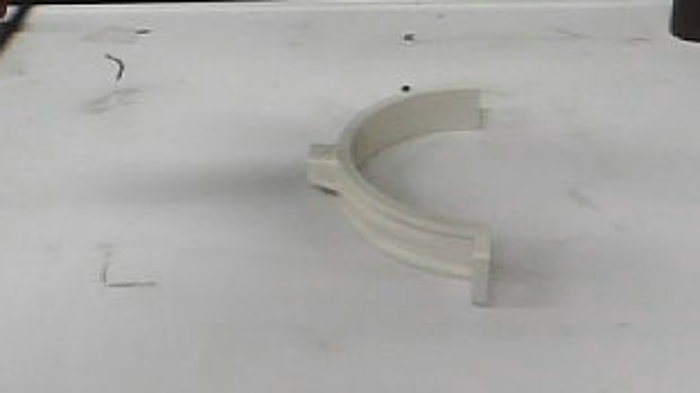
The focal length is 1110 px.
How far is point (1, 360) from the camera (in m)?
0.367
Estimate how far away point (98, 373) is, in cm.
36.1
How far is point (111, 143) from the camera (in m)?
0.502
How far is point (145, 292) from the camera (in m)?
0.400
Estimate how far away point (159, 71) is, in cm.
57.7
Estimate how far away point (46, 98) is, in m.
0.549
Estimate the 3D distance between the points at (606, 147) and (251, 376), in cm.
21.0
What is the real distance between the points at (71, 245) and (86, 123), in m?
0.105
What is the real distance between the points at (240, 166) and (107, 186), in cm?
5.8
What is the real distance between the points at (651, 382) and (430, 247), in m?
0.091
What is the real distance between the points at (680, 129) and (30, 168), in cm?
29.2
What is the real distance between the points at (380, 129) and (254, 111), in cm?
7.7
